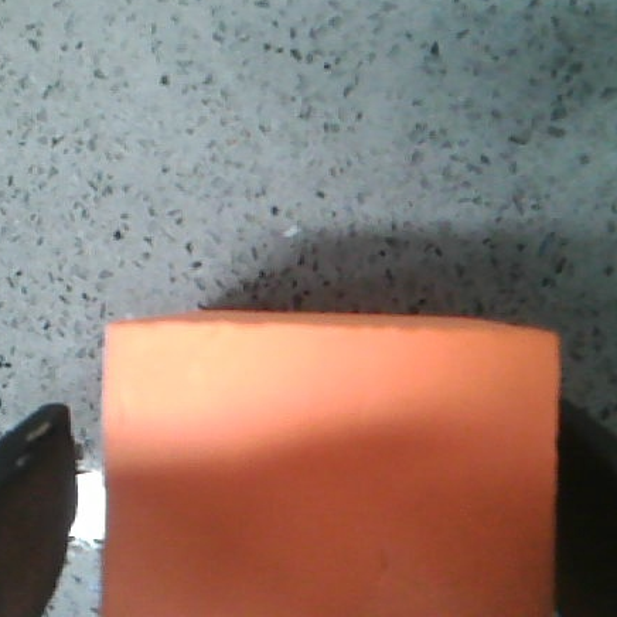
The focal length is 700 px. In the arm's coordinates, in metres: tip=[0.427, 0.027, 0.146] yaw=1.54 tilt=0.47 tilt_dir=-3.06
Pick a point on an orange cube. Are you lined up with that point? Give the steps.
Orange cube: pixel (330, 460)
Going straight down, the gripper lands at: (314, 452)
Offset right in the image ≈ 0.004 m
Offset up in the image ≈ 0.003 m
Image right, in the arm's axes = (cos(yaw), sin(yaw)) = (cos(1.54), sin(1.54)) = (0.031, 1.000)
Image up, in the arm's axes = (-sin(yaw), cos(yaw)) = (-1.000, 0.031)
Move = offset right * image right + offset up * image up = 0.004 * (0.031, 1.000) + 0.003 * (-1.000, 0.031) = (-0.003, 0.004) m
Target = tip + move = (0.427, 0.027) + (-0.003, 0.004) = (0.424, 0.031) m
Distance to move = sqrt((-0.003)^2 + 0.004^2) = 0.005 m
Lined up (within 0.02 m)? 0.005 < 0.02, so yes
